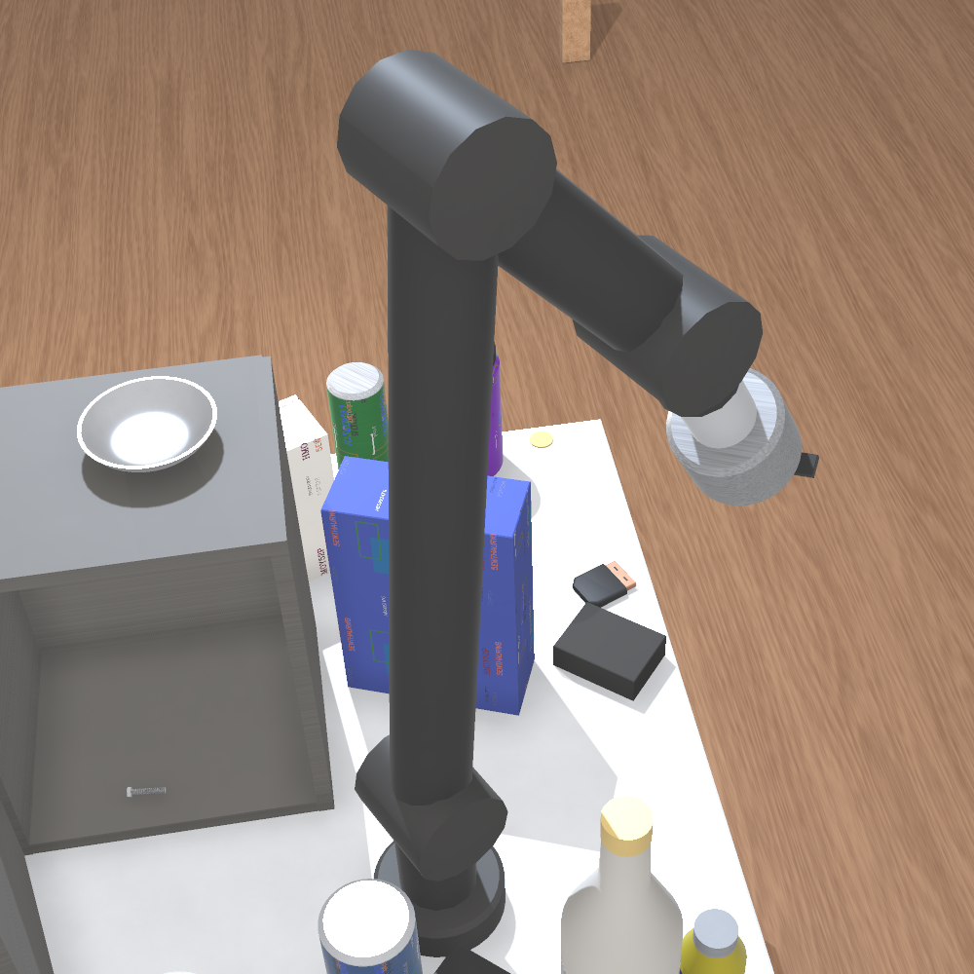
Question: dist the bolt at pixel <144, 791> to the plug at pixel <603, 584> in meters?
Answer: approximately 0.44 meters

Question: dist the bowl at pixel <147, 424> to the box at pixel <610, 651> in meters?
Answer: approximately 0.45 meters

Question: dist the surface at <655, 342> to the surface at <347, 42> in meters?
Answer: approximately 2.93 meters

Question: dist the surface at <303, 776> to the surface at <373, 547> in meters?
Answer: approximately 0.20 meters

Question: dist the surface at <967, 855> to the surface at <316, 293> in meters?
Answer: approximately 1.55 meters

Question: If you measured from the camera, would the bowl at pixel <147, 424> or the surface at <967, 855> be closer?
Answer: the bowl at pixel <147, 424>

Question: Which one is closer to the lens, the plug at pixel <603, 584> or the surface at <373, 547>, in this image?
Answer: the surface at <373, 547>

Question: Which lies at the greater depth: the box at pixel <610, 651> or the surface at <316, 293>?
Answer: the surface at <316, 293>

